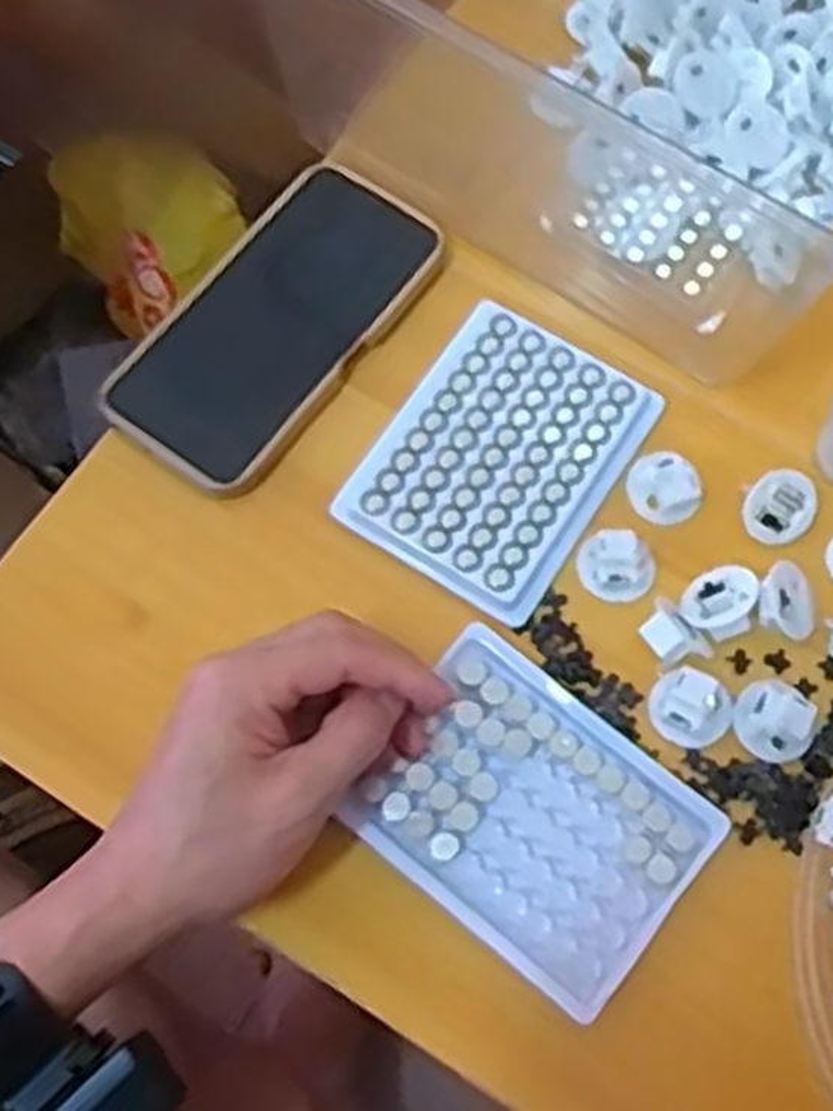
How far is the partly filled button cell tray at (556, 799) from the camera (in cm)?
46.2
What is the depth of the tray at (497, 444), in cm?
53.1
